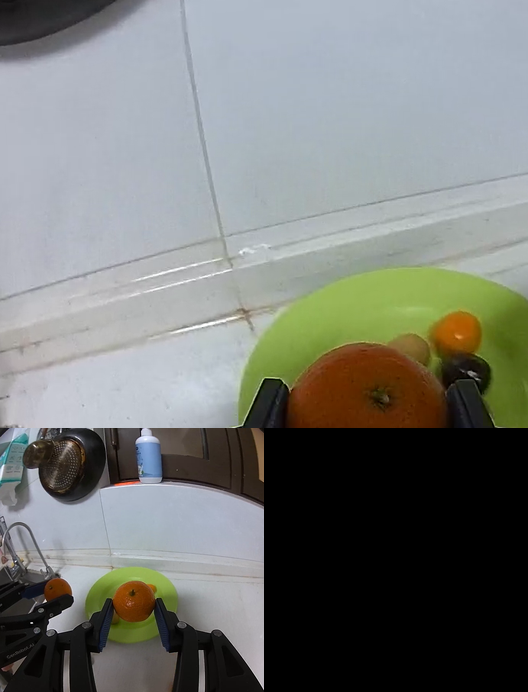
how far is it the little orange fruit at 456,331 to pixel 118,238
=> around 24 centimetres
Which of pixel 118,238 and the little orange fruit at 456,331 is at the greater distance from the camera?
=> pixel 118,238
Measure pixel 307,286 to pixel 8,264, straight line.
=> around 23 centimetres
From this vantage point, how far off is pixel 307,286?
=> around 36 centimetres
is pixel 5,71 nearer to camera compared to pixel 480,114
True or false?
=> true
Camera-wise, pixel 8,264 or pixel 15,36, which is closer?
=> pixel 15,36
